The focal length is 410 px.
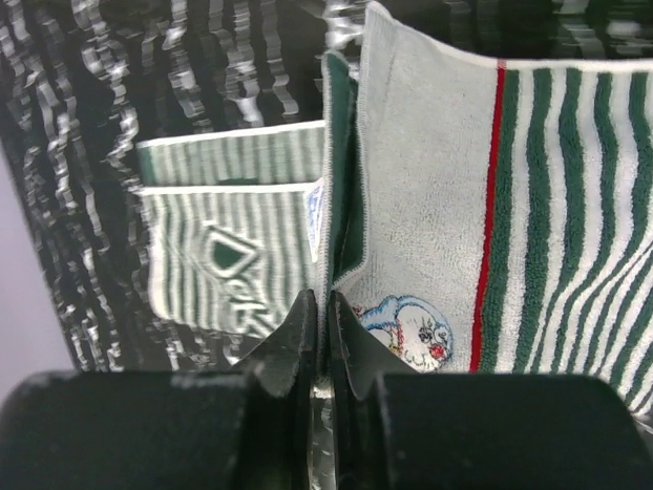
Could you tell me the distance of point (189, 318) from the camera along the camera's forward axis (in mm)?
453

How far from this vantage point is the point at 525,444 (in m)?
0.031

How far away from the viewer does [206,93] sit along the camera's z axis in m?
0.365

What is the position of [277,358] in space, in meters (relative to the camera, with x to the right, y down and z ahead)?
(-0.010, 0.024, 0.086)

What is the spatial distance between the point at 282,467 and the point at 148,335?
1.579 ft

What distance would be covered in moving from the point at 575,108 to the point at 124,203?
0.426 meters

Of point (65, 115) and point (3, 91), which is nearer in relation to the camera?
point (65, 115)

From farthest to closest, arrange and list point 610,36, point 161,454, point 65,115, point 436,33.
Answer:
1. point 65,115
2. point 436,33
3. point 610,36
4. point 161,454

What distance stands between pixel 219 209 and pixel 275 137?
3.59 inches

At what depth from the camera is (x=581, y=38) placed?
239 mm

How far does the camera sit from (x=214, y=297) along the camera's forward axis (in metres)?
0.422

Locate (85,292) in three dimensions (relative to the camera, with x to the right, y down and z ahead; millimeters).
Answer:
(-313, 61, 530)

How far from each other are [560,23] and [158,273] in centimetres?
42.2

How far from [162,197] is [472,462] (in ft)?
1.421

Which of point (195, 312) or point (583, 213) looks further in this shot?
point (195, 312)

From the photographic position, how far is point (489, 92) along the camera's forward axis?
242 mm

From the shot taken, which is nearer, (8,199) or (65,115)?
(65,115)

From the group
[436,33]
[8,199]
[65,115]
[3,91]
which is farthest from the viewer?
[8,199]

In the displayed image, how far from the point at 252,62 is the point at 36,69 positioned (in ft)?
0.967

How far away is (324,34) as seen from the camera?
30.5 cm

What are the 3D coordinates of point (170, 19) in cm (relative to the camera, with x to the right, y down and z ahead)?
(-13.8, -19.9, 36.1)

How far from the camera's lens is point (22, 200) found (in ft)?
1.768

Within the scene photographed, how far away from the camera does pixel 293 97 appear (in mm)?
329
